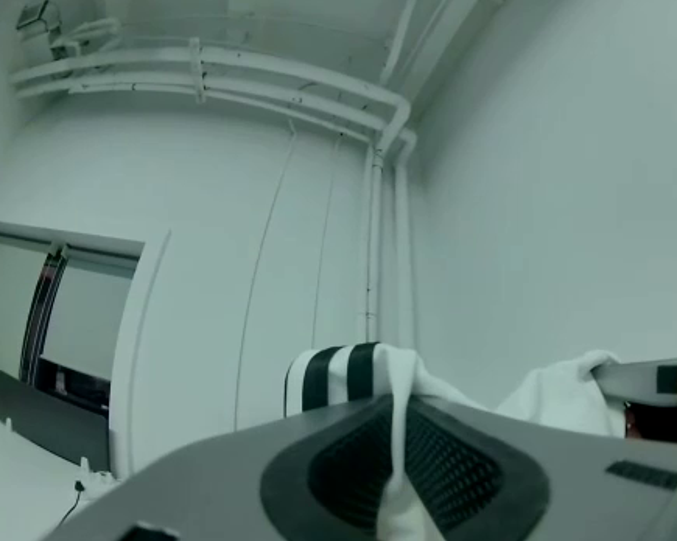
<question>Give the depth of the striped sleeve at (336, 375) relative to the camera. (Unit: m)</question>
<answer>0.101 m</answer>
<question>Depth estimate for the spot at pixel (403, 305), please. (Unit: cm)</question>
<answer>113.8 cm</answer>
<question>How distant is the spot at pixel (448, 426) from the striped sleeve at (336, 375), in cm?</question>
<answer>5.4 cm</answer>
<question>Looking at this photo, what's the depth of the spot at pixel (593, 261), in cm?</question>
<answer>45.1 cm</answer>
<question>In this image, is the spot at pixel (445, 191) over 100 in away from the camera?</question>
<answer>no</answer>
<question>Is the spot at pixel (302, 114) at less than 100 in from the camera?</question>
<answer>yes</answer>
